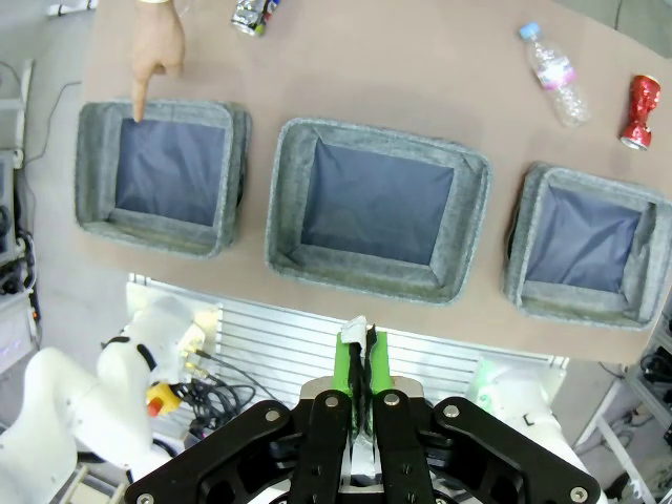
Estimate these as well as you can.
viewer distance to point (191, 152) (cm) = 56.0
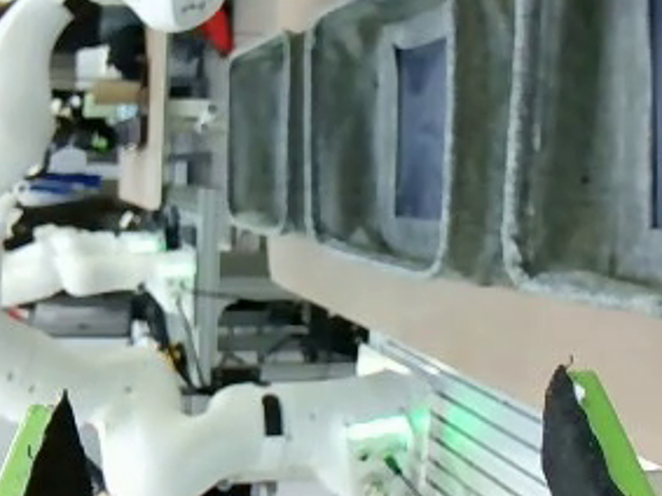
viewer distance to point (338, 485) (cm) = 109.1
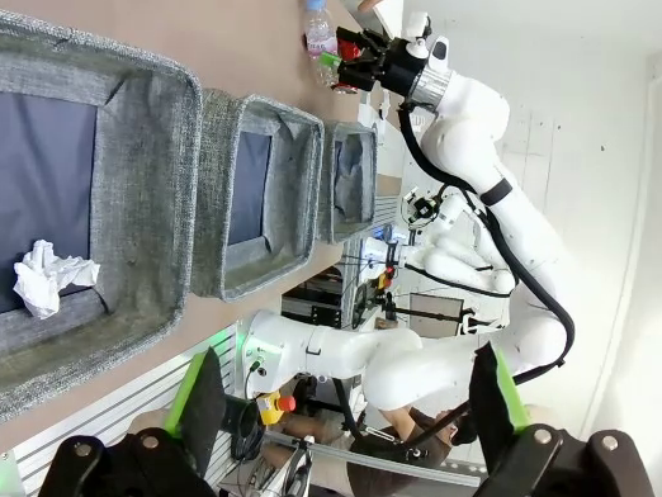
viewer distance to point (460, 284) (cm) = 202.0
